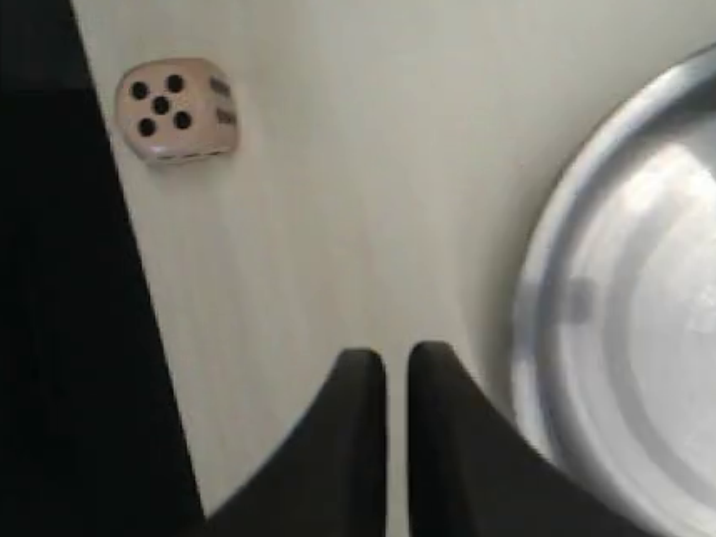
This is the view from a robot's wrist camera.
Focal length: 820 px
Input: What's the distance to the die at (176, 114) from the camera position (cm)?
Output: 25.0 cm.
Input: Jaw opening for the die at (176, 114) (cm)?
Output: 3.7 cm.
